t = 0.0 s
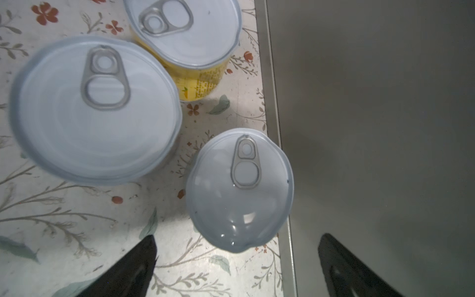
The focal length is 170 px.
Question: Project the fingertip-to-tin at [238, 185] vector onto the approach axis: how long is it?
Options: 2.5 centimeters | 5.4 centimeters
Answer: 2.5 centimeters

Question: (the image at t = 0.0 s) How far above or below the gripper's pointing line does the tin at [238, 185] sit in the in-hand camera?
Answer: 1.9 centimeters up

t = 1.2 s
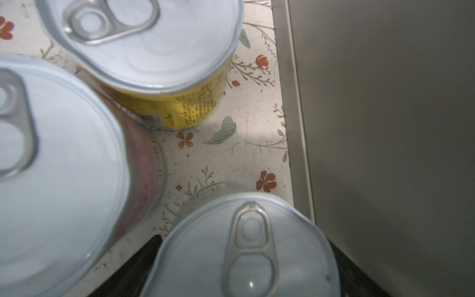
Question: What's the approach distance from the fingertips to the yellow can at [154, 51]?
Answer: 1.2 centimeters

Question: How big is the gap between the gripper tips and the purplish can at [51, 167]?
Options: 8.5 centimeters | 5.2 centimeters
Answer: 8.5 centimeters

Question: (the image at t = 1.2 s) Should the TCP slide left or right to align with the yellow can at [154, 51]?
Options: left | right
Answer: left

